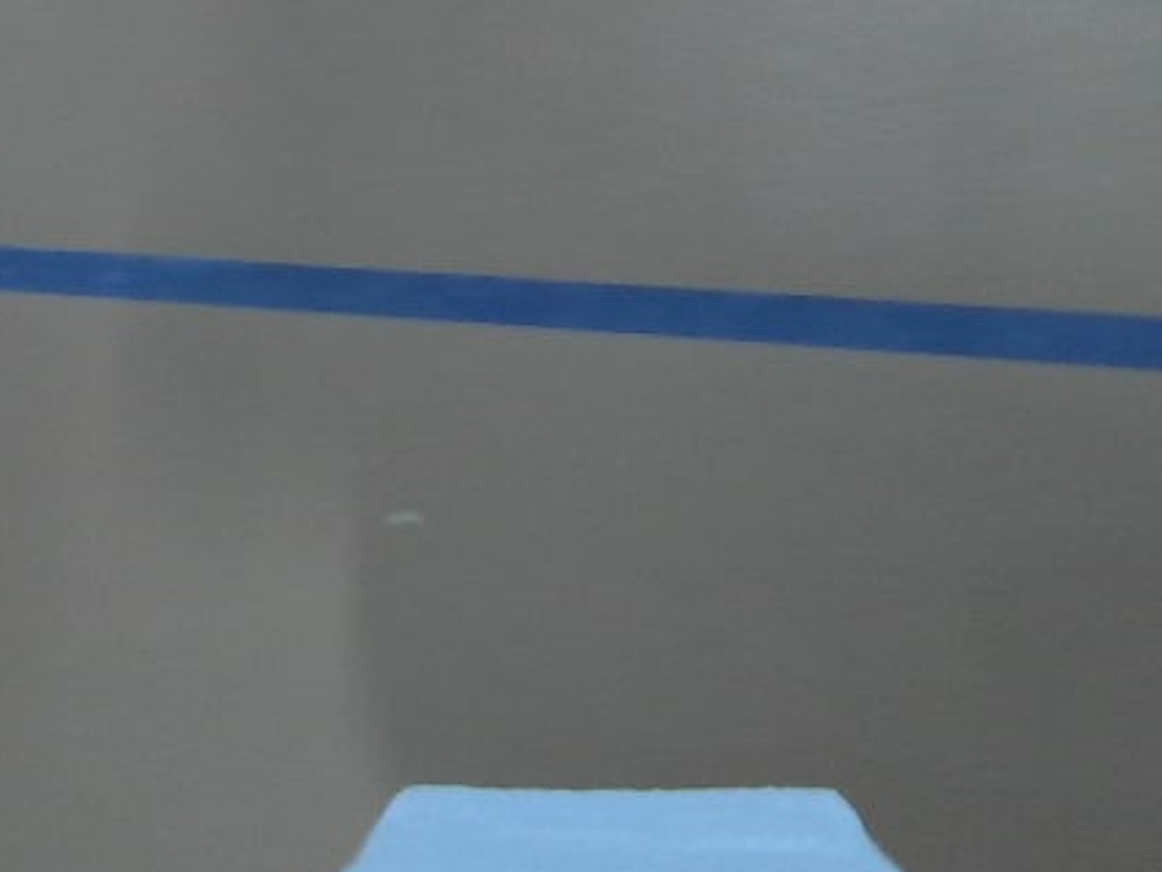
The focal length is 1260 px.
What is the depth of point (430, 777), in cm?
24.2
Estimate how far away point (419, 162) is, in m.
0.267
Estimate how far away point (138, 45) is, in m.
0.283
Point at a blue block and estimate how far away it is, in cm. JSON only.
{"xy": [447, 851], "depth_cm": 14.5}
